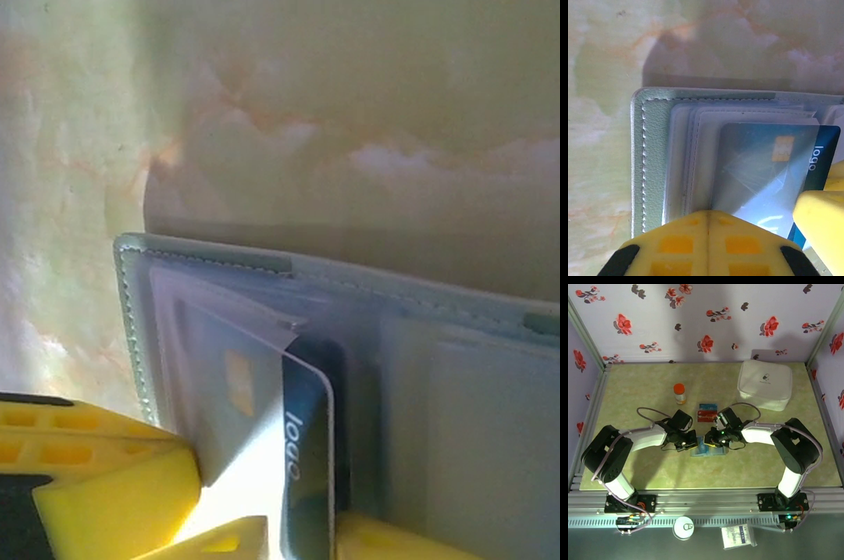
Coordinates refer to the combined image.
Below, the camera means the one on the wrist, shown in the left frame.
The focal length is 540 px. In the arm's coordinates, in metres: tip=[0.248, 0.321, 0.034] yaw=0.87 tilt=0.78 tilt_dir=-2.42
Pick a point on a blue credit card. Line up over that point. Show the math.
Blue credit card: pixel (307, 424)
Going straight down, the gripper lands at: (300, 538)
Offset right in the image: about 0.000 m
Offset up in the image: about 0.021 m
Image right, in the arm's axes = (cos(yaw), sin(yaw)) = (cos(0.87), sin(0.87)) = (0.645, 0.764)
Image up, in the arm's axes = (-sin(yaw), cos(yaw)) = (-0.764, 0.645)
Move = offset right * image right + offset up * image up = 0.000 * (0.645, 0.764) + 0.021 * (-0.764, 0.645) = (-0.016, 0.014) m
New position = tip + move = (0.248, 0.321) + (-0.016, 0.014) = (0.232, 0.335) m
Length of the move = sqrt((-0.016)^2 + 0.014^2) = 0.021 m
Lined up before the move (within 0.02 m)? 0.021 >= 0.02, so no
